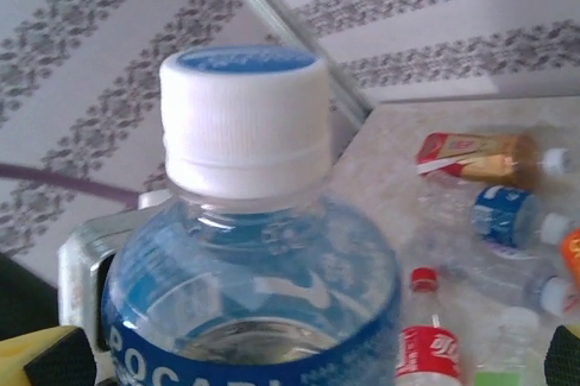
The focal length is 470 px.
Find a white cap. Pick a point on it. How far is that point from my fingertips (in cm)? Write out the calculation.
Where the fingertips would meet: pixel (321, 349), depth ≈ 9.3 cm
White cap: pixel (558, 226), depth ≈ 45.4 cm
Ahead = object depth − fingertip depth = 45.4 − 9.3 = 36.1 cm
Right of the fingertips ≈ 23.3 cm
Down from the fingertips ≈ 1.7 cm
Total distance = √(ahead² + right² + down²) = √(36.1² + 23.3² + 1.7²) = 43.0 cm
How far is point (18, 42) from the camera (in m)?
0.633
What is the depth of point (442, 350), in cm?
42.8
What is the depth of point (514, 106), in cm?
65.0
